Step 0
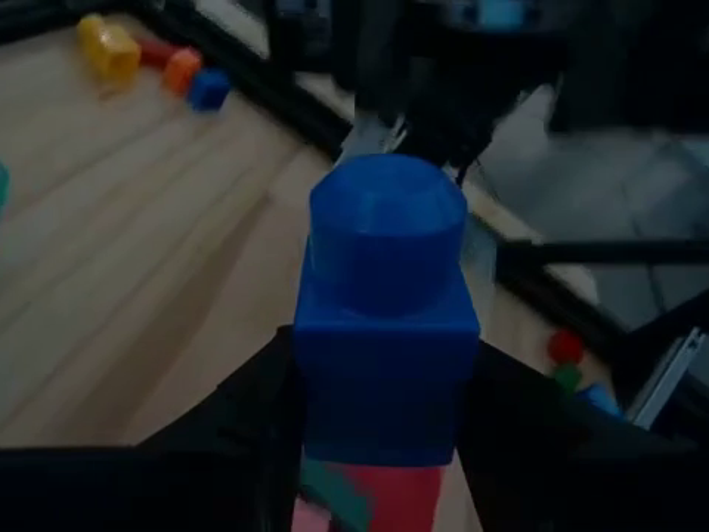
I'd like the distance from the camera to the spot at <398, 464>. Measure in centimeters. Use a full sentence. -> The estimated depth of the spot at <398, 464> from the camera is 9.9 centimeters.
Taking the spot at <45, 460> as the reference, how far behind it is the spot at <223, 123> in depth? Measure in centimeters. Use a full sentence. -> The depth of the spot at <223, 123> minus the depth of the spot at <45, 460> comes out to 45.7 centimeters.
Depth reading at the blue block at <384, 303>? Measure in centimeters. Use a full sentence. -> Seen from the camera, the blue block at <384, 303> lies at a depth of 8.0 centimeters.
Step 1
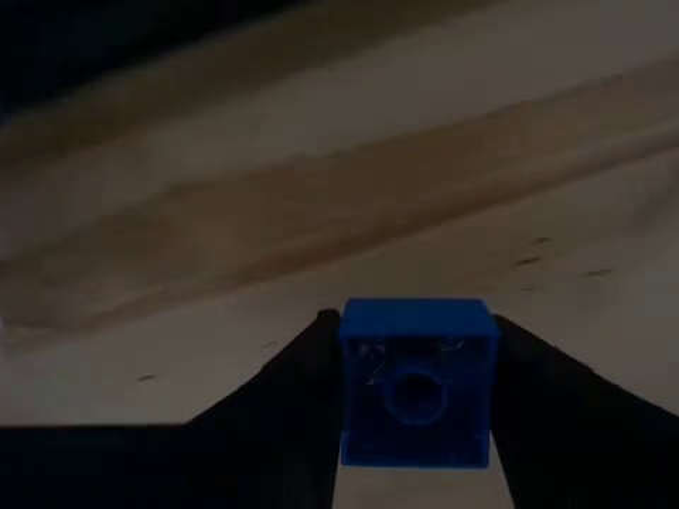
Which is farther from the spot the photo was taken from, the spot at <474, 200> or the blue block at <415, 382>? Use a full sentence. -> Depth comparison of the spot at <474, 200> and the blue block at <415, 382>: the farther is the spot at <474, 200>.
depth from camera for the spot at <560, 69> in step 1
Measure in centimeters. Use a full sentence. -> The range from the camera to the spot at <560, 69> in step 1 is 11.4 centimeters.
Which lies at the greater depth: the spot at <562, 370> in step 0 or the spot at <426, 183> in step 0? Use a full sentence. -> Of the pair the spot at <562, 370> in step 0 and the spot at <426, 183> in step 0, the one farther out is the spot at <562, 370> in step 0.
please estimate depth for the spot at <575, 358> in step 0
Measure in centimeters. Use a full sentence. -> The distance between the lens and the spot at <575, 358> in step 0 is 55.5 centimeters.
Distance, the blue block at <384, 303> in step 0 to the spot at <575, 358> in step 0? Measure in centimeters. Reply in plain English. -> Straight-line distance, the blue block at <384, 303> in step 0 to the spot at <575, 358> in step 0: 54.5 centimeters.
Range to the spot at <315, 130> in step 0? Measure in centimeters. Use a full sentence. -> From where the picture was taken, the spot at <315, 130> in step 0 is about 54.9 centimeters away.
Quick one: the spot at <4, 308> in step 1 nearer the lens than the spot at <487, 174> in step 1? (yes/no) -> no
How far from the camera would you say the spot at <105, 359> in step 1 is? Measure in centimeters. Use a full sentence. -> The distance from the camera to the spot at <105, 359> in step 1 is 14.7 centimeters.
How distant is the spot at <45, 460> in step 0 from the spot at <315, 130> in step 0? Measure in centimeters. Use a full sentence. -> The spot at <45, 460> in step 0 lies at a distance from the spot at <315, 130> in step 0 of about 54.4 centimeters.
